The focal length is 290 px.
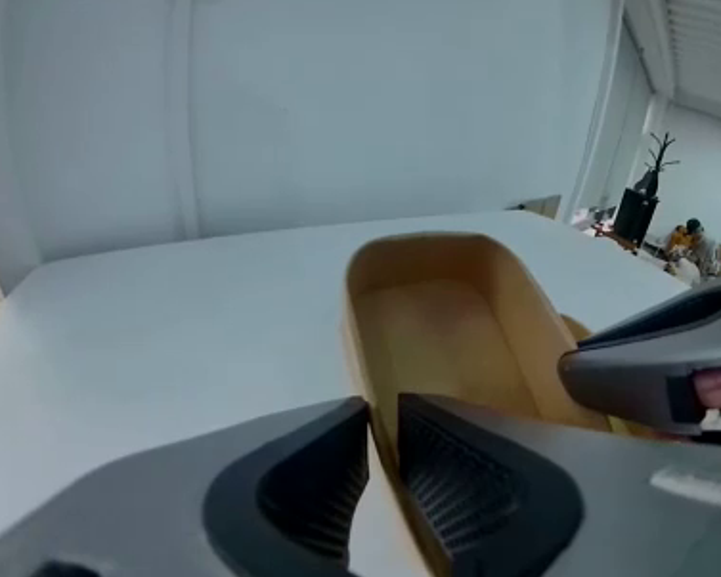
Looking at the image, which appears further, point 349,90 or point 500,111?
point 500,111

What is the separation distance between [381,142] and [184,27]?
422 mm

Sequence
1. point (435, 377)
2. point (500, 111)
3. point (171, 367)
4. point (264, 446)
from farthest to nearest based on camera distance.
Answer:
1. point (500, 111)
2. point (171, 367)
3. point (435, 377)
4. point (264, 446)

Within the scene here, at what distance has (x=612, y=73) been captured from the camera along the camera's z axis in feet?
3.282

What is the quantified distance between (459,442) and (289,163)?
52.2 cm

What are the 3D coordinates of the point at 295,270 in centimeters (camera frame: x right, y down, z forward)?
(-9.1, -2.5, 39.5)

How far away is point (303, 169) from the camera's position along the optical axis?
0.510 metres

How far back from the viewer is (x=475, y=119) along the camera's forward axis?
2.212 feet

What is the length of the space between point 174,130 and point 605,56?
6.353ft

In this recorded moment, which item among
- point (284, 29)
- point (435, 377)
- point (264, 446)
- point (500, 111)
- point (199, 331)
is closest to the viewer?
point (264, 446)

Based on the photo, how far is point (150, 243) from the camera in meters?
0.429

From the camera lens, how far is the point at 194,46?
1.022 feet

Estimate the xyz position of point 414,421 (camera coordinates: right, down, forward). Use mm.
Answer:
(19, 49, 101)

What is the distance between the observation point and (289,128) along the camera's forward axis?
1.508ft

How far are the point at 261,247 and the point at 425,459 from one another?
0.409 metres

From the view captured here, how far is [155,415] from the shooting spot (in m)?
0.197

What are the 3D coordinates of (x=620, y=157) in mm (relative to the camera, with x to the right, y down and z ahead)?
(2851, -1372, 2286)

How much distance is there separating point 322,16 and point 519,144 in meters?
0.771

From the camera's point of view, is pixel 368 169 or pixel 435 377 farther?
pixel 368 169

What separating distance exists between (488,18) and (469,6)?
0.086 m

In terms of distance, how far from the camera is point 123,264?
14.07 inches

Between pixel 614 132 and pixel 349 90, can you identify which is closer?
pixel 349 90

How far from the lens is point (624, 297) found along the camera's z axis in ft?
1.261
